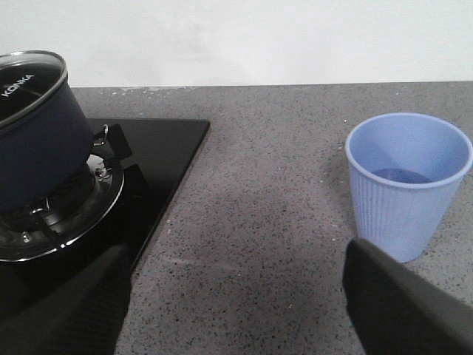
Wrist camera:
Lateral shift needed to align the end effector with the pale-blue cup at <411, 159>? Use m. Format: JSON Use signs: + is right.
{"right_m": 0.132}
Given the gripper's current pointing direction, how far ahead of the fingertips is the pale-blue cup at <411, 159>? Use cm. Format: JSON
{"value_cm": 16.2}
